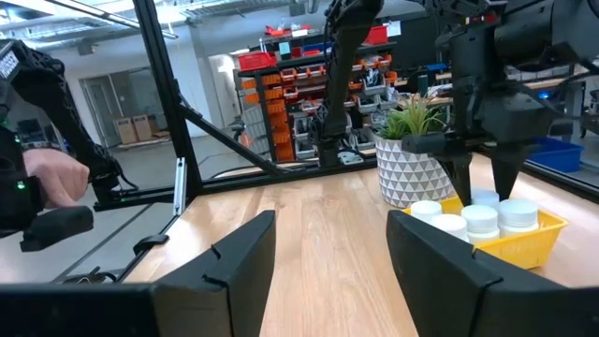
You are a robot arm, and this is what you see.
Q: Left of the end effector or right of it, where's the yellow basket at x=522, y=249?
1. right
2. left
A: 1.
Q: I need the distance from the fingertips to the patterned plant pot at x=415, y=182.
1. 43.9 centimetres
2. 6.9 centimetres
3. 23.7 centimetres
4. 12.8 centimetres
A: 1.
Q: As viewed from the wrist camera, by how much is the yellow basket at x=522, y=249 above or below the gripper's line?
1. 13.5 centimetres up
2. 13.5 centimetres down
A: 2.
